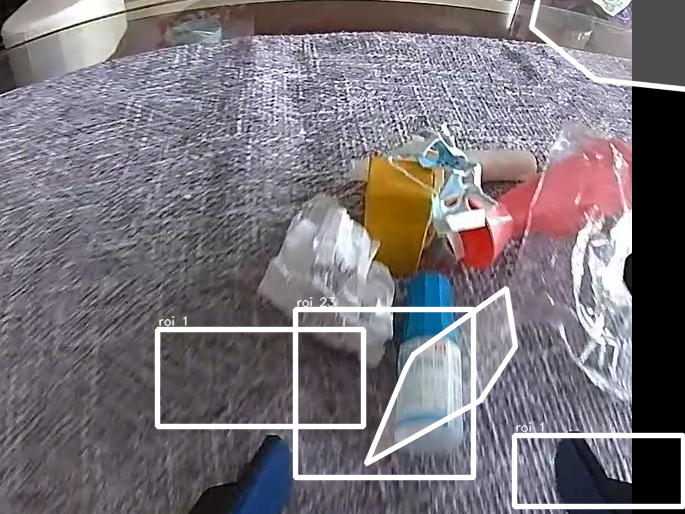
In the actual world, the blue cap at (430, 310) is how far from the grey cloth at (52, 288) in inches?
5.8 inches
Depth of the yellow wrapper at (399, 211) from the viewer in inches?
5.6 inches
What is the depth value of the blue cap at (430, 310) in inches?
5.5 inches
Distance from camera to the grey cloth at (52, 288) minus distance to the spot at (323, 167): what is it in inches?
-1.4 inches
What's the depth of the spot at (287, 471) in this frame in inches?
4.2 inches
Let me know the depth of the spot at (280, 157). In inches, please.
8.1 inches
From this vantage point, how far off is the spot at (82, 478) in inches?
4.8 inches
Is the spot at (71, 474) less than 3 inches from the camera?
no
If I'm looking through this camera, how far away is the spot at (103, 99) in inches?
9.7 inches
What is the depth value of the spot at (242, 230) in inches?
7.0 inches
